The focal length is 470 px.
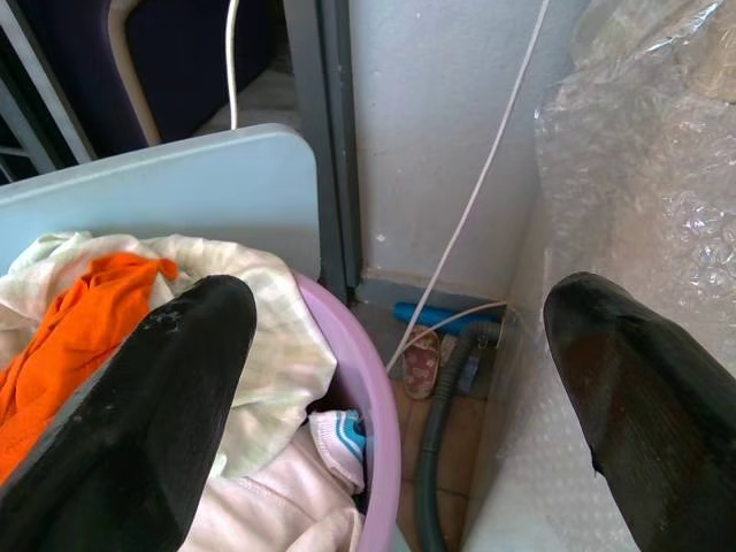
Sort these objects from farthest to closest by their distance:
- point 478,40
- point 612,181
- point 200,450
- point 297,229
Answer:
point 478,40
point 297,229
point 612,181
point 200,450

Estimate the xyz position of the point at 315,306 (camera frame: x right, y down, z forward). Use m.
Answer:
(-0.041, 0.023, 0.331)

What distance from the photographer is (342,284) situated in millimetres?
1062

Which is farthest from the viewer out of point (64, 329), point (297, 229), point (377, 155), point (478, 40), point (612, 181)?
point (377, 155)

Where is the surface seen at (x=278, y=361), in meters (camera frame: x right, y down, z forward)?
(-0.067, 0.062, 0.331)

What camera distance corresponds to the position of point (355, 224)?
0.969 metres

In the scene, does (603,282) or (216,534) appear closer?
(603,282)

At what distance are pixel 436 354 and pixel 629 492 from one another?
0.897 m

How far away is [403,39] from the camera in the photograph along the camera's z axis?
70.5 cm

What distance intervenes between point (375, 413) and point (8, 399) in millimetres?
203

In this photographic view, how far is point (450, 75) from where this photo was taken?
0.727 meters

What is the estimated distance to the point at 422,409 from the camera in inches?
35.66

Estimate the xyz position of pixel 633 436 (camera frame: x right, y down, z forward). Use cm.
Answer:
(4.0, 2.5, 7.2)

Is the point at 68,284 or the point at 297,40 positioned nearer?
the point at 68,284

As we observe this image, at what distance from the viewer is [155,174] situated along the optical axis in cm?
37.7

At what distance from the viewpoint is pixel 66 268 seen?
0.310 meters

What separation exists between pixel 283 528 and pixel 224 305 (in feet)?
0.756

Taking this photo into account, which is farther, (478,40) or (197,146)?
(478,40)

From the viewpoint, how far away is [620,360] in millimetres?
75

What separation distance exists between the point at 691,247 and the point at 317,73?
0.682 meters

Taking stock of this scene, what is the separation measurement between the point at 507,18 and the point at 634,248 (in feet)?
1.962

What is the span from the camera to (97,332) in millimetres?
278

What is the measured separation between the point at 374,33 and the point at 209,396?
0.738 m
